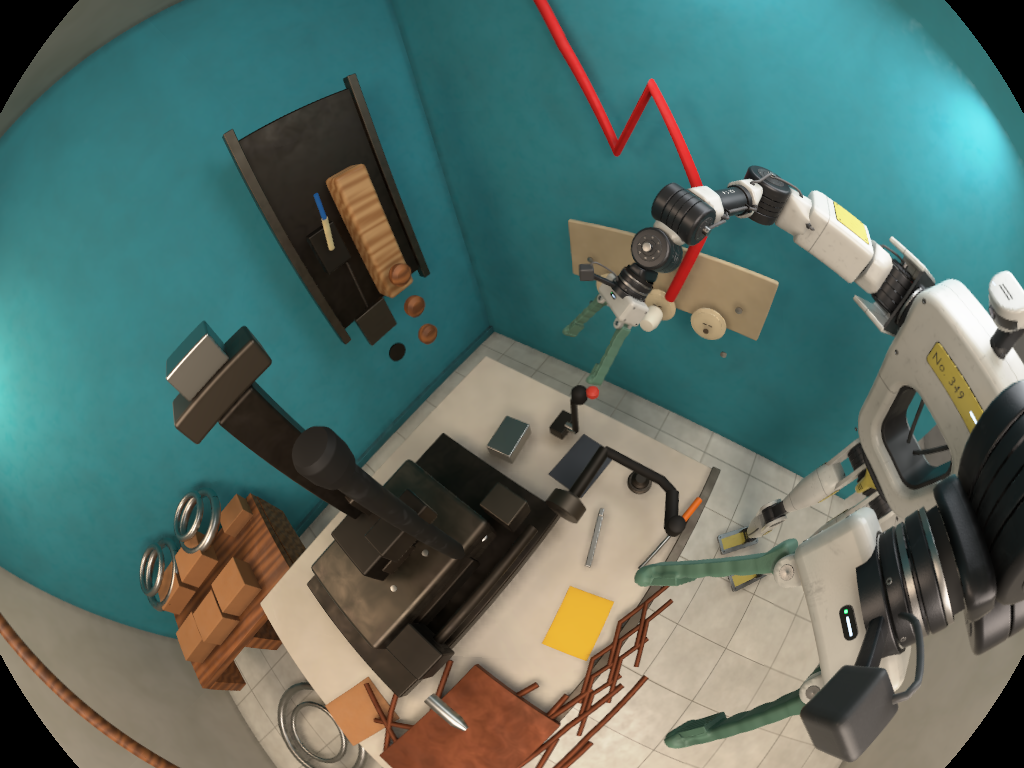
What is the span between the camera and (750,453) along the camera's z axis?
1.66 meters

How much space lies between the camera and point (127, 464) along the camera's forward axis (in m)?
0.84

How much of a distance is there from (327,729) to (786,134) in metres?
3.24

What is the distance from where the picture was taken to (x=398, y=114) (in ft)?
4.27

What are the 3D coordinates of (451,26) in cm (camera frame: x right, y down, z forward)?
(-25.8, -152.4, 91.0)

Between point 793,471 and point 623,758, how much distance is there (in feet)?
5.76

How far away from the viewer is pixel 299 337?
1.47 m

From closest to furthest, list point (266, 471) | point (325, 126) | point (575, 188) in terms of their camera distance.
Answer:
point (325, 126) → point (575, 188) → point (266, 471)

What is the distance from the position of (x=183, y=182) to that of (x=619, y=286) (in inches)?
60.66

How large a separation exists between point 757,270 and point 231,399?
154.1cm

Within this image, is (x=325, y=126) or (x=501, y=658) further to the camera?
(x=325, y=126)

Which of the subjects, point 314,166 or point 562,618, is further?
point 314,166

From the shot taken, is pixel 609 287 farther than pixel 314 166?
No

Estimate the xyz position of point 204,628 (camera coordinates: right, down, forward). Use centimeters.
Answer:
(-137.8, 109.6, 84.0)

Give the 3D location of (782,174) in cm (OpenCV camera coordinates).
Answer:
(84.4, -65.3, 71.5)

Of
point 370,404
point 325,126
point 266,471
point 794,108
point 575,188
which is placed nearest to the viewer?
point 794,108

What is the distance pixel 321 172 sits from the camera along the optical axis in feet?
3.37

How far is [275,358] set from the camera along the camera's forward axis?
139.7 cm

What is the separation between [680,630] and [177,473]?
8.216ft

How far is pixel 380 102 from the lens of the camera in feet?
3.92

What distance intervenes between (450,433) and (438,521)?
0.42 metres

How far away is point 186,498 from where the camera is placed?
109.7 cm

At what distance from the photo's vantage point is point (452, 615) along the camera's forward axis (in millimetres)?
721
